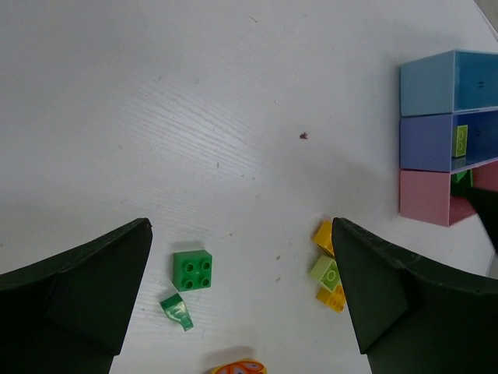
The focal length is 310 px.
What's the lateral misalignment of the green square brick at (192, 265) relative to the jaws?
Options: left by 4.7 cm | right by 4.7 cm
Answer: left by 4.7 cm
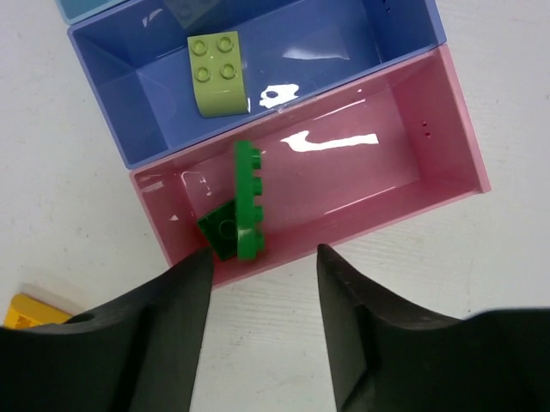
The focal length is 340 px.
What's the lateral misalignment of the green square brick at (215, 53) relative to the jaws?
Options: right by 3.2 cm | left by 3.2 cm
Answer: left by 3.2 cm
